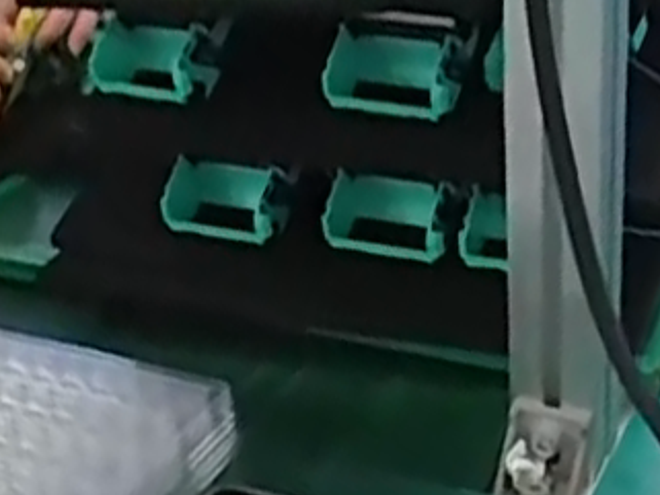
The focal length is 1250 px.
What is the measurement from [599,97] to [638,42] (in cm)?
14.0

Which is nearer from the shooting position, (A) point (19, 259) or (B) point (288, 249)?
(B) point (288, 249)

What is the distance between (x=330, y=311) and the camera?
698mm

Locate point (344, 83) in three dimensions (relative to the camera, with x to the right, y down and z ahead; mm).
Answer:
(8, -89, 676)

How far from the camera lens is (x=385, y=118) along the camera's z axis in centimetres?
66.1

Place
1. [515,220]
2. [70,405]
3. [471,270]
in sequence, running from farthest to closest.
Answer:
1. [471,270]
2. [70,405]
3. [515,220]

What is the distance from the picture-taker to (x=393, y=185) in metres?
0.699

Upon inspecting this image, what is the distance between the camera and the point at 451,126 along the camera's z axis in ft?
2.116

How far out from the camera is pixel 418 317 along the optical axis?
67.2 cm

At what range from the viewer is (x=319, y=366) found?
2.262 ft

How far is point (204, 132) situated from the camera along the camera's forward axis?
73.4cm

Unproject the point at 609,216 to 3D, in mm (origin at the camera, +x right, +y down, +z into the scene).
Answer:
(124, -14, 555)

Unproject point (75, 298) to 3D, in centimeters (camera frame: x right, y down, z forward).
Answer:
(-15.5, 3.1, 76.7)

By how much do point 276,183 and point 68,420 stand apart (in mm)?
195

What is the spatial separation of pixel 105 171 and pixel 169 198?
0.181 ft

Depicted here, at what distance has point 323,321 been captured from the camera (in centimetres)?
69.9

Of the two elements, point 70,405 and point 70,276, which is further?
point 70,276

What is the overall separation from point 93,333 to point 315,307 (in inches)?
5.89

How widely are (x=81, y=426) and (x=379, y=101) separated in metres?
0.227

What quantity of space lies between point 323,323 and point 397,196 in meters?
0.082

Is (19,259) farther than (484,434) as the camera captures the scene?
Yes

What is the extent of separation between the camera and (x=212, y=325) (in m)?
0.735

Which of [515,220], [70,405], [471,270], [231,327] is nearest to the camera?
[515,220]
